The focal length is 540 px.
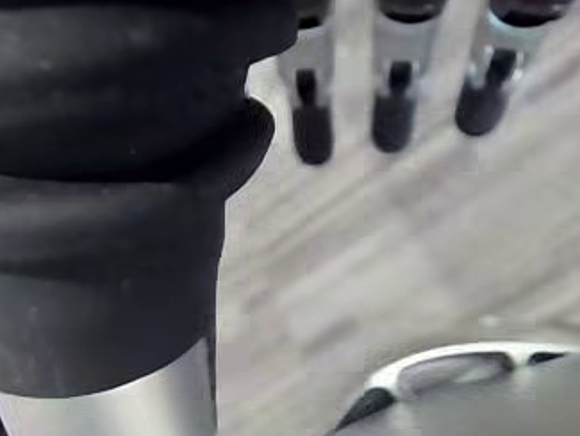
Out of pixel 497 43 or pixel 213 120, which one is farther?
pixel 497 43

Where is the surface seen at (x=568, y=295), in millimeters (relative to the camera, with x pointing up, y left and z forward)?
(-79, -284, 524)

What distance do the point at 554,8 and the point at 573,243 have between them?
49.5 cm

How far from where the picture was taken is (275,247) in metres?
0.741

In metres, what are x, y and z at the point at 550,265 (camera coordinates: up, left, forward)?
(-0.050, -0.272, 0.539)

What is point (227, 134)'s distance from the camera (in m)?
0.064

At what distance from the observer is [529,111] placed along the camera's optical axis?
0.579 m

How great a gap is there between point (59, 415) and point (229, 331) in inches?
27.84

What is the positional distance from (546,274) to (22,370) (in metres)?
0.562

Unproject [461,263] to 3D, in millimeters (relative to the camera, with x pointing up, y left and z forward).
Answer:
(-52, -194, 593)

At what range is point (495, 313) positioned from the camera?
1.850 ft

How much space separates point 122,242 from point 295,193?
68.3 cm

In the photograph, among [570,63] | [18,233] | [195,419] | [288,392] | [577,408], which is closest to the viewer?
[18,233]

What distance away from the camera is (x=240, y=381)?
2.418 ft

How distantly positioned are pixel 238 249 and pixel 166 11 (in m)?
0.732

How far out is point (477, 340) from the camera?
569 mm

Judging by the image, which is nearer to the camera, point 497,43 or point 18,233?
point 18,233

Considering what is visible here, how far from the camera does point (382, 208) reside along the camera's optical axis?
66.2cm

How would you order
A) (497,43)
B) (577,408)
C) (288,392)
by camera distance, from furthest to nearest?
(288,392)
(577,408)
(497,43)

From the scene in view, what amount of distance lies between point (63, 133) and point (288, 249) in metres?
0.680

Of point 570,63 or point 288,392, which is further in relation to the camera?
point 288,392

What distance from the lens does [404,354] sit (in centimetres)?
61.3

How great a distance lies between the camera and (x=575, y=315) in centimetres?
51.7
